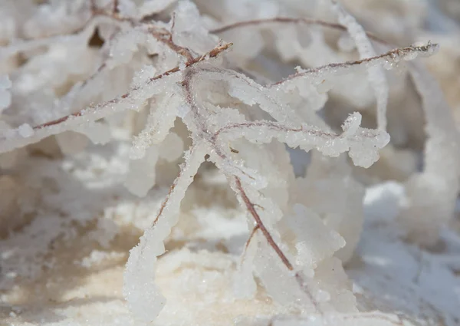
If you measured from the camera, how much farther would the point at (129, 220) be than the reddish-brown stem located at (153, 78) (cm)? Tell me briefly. My estimate is 7.7 cm.
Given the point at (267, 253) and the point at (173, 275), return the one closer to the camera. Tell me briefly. Going with the point at (267, 253).
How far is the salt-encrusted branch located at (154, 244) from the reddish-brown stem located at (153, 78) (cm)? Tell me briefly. About 6.8 cm, straight-line.
